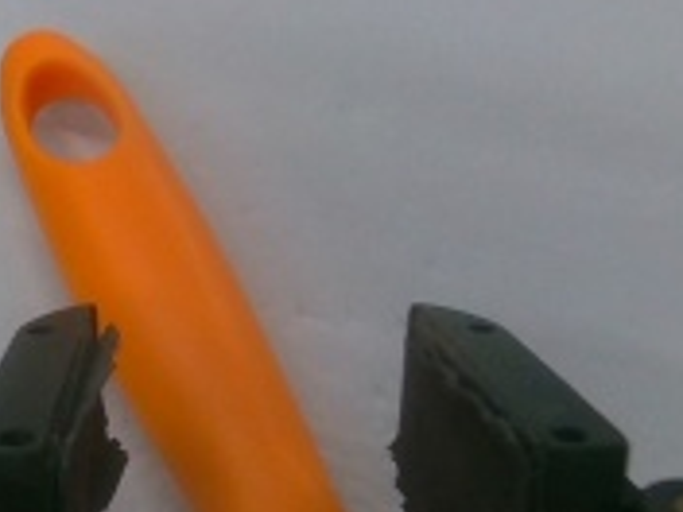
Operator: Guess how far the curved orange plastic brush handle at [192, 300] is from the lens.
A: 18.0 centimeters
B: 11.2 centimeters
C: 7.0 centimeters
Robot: B
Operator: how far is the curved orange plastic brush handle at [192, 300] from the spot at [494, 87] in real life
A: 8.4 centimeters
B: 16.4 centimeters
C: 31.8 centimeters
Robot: A
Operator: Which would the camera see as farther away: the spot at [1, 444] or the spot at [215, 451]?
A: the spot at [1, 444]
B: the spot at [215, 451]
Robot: B
